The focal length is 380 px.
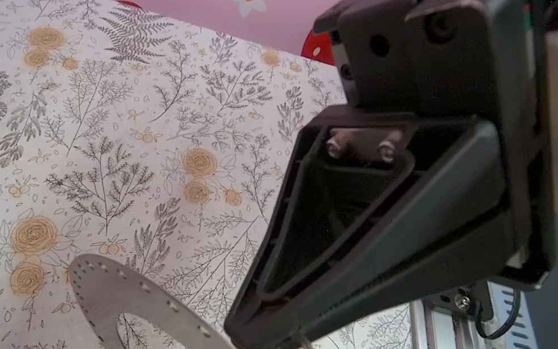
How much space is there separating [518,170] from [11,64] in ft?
1.711

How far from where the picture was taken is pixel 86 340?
280 millimetres

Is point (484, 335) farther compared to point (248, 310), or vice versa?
point (484, 335)

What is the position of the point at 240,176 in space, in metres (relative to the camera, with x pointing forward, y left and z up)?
(0.433, 0.046, -0.005)

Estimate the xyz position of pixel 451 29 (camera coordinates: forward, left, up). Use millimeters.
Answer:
(103, -40, 31)

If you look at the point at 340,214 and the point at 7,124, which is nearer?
the point at 340,214

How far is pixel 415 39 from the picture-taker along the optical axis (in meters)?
0.109

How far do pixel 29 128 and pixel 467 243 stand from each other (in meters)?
0.433

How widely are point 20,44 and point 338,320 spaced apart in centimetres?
53.5

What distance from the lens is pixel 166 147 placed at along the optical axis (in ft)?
1.406

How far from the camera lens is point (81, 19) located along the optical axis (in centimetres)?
53.0

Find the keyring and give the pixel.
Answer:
(112, 296)

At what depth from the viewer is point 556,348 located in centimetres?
40.4

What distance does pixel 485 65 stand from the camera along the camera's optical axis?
100mm

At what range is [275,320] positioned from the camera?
9.7cm

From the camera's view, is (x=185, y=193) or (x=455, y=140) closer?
(x=455, y=140)

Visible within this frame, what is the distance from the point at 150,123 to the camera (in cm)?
44.5

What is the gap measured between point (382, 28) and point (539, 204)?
0.072m
